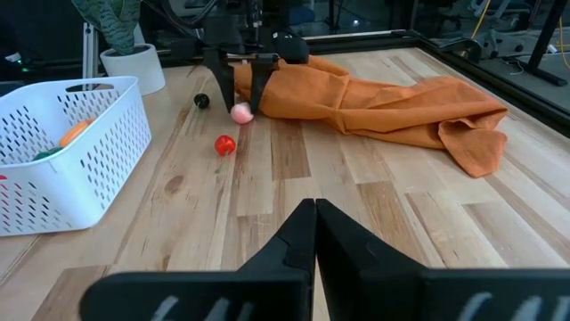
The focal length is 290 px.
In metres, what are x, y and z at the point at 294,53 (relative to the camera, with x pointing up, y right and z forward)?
(0.150, 0.007, 0.402)

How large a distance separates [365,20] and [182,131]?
402.5 cm

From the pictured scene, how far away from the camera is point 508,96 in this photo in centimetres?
45.6

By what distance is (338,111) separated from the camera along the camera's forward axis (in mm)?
383

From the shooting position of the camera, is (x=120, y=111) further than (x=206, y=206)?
Yes

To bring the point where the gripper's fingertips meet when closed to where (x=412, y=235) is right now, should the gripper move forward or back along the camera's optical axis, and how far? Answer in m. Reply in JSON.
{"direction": "forward", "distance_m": 0.143}

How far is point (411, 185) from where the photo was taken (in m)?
0.302

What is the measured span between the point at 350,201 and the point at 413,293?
0.839ft

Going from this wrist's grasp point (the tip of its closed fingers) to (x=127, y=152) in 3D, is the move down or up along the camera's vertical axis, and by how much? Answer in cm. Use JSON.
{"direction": "up", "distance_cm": 2.9}

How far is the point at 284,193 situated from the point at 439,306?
26.7 cm

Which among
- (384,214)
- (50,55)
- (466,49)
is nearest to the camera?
(384,214)

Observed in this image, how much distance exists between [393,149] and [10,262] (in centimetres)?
39.8

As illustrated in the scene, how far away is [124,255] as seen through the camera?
25.1 cm

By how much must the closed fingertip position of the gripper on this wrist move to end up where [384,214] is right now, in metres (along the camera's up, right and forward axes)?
(-0.031, 0.079, 0.163)

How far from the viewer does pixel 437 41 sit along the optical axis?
2.219 ft

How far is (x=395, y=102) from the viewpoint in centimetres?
40.4

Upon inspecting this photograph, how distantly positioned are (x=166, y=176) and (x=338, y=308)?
0.994 feet

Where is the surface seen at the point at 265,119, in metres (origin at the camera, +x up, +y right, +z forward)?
(0.061, -0.034, 0.430)

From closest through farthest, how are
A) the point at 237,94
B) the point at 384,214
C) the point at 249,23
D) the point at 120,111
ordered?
the point at 384,214, the point at 120,111, the point at 249,23, the point at 237,94

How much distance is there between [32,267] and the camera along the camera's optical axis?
246 millimetres

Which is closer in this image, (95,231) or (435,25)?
(95,231)

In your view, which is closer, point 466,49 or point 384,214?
point 384,214

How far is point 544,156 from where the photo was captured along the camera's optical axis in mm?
327

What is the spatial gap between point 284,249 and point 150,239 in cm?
23.8

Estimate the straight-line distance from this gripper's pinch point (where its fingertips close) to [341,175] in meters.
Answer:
0.215

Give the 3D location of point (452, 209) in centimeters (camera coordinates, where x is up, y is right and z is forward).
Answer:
(-4.5, 15.6, 27.4)

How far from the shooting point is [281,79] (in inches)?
18.69
